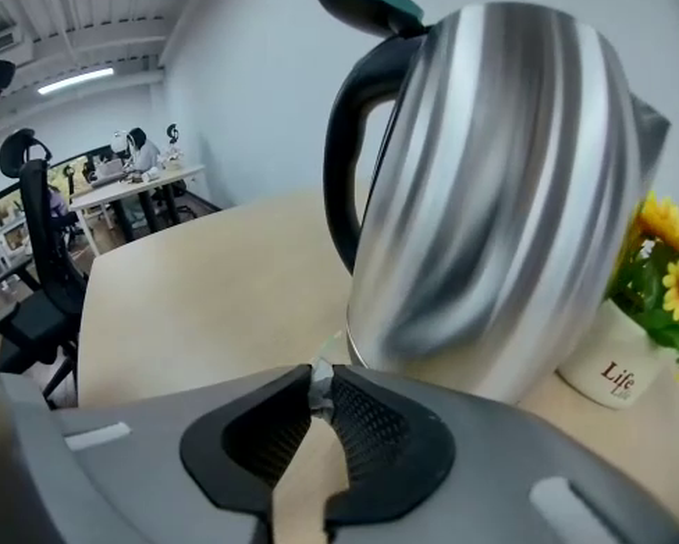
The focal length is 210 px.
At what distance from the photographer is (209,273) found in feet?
0.755

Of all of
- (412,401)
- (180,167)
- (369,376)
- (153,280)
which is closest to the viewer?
(412,401)

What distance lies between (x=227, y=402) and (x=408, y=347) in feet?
0.308

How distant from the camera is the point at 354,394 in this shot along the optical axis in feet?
0.293

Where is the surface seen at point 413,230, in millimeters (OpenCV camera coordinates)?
(36, -20, 99)

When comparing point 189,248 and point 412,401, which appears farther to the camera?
point 189,248

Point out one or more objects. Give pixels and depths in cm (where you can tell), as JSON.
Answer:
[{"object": "teapot", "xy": [498, 192]}, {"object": "tea bag", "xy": [319, 386], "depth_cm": 10.2}]

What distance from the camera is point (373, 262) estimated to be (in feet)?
0.391

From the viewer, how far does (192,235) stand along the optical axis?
313mm

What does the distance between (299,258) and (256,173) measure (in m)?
1.652

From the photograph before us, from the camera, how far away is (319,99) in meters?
0.916

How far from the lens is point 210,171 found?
7.018ft

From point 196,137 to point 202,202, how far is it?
1.220 m

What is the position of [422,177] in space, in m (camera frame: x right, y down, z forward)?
(0.035, -0.039, 0.081)

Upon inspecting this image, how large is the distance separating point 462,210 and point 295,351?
14.5 cm

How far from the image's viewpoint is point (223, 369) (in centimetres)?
13.7

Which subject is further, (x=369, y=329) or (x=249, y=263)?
(x=249, y=263)

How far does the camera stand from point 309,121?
1.025 metres
